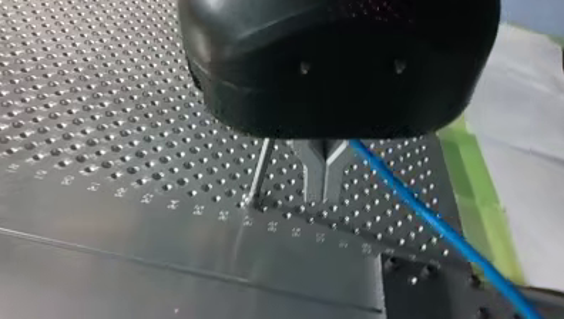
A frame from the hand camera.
Could you estimate how far point (232, 207) is from the camera? Use centimetres. Round it.
35 cm.

Which of these two is further from the camera: point (492, 235), point (20, 247)?
Point (492, 235).

I want the depth gap: how far behind point (165, 175) is point (120, 79)? Use centimetres. Round it.
8 cm.

